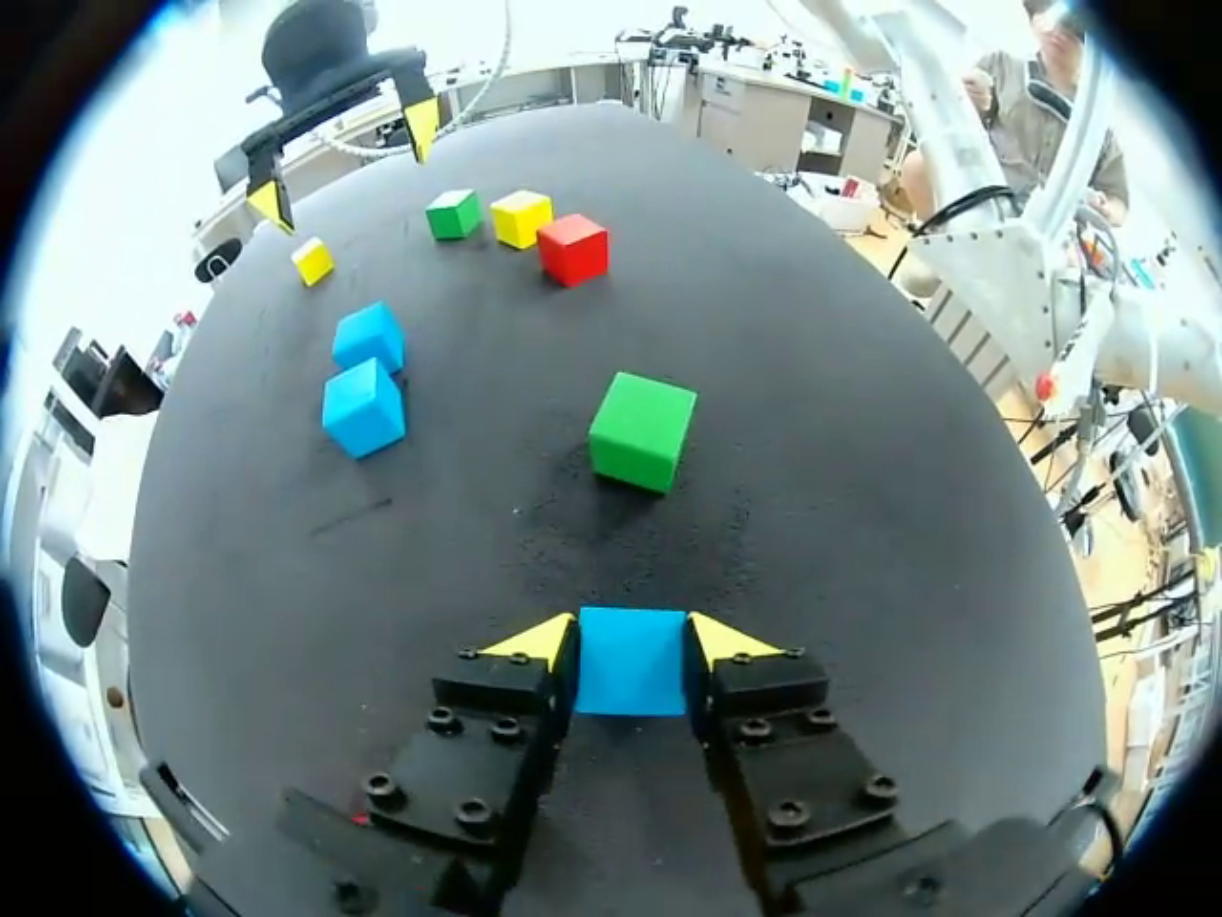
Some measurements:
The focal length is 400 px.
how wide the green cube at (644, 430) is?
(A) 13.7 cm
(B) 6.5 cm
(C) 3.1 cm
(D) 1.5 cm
C
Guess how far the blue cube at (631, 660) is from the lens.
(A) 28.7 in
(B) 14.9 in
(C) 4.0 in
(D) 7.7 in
C
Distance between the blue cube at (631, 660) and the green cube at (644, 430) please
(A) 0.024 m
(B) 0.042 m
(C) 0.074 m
C
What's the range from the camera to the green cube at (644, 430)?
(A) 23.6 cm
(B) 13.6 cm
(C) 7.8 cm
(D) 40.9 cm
B
